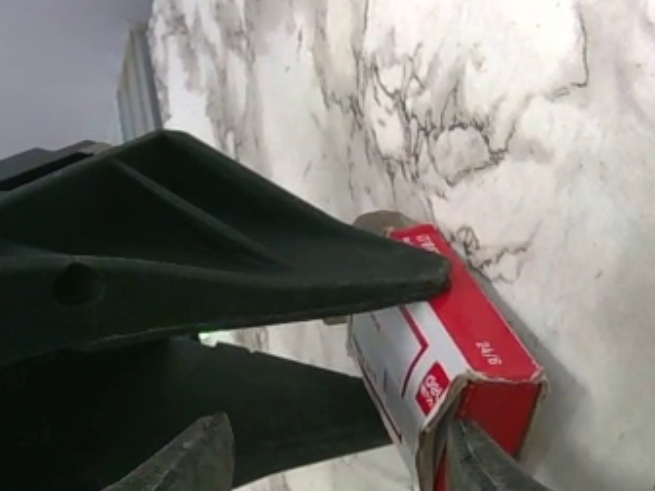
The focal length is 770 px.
Depth estimate for pixel x=156, y=178, please. Give it in centimeters. A rough figure will do. -> Close to 19 cm.
Order pixel x=644, y=322 and pixel x=394, y=106 by distance to the camera: which is closest? -> Pixel x=644, y=322 sits closer.
Could you tell me how far apart pixel x=287, y=394 and pixel x=289, y=273 really are in centimeters? A rough figure will do. -> About 4 cm apart.
